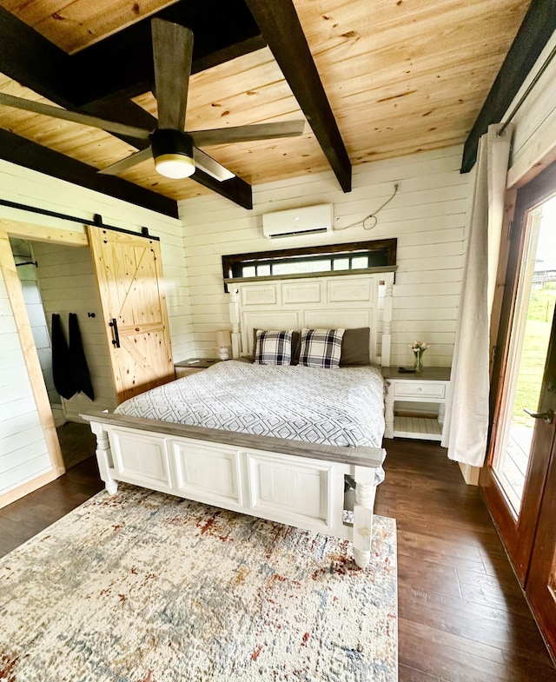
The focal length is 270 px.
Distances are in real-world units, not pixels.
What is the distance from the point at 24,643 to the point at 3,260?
2337 mm

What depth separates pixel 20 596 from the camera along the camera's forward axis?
139cm

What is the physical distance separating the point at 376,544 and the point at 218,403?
1289 mm

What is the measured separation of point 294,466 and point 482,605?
3.43ft

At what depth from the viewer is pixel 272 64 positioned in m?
1.53

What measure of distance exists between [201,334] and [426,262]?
297 centimetres

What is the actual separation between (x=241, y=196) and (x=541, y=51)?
2.50 meters

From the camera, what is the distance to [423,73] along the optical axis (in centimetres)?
164

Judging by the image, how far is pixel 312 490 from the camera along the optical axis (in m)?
1.50

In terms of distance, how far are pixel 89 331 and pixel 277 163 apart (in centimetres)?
293

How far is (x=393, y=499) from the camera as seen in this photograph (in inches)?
77.2

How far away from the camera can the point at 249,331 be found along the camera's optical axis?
3535mm

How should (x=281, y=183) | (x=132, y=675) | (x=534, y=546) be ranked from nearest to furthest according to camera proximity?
1. (x=132, y=675)
2. (x=534, y=546)
3. (x=281, y=183)

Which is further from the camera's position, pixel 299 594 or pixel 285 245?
pixel 285 245

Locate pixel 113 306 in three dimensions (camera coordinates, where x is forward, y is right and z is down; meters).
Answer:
(2.83, -1.71, -0.36)

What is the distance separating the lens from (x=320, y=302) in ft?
10.4

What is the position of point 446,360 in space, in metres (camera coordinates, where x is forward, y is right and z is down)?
(2.87, 1.77, 0.21)

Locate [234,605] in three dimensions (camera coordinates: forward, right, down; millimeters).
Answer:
(1303, -209, 1261)

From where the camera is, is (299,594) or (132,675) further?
(299,594)

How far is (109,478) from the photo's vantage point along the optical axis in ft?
6.85

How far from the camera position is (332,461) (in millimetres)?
1411

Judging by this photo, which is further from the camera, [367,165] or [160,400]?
[367,165]

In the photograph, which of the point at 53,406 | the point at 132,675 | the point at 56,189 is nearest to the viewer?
the point at 132,675
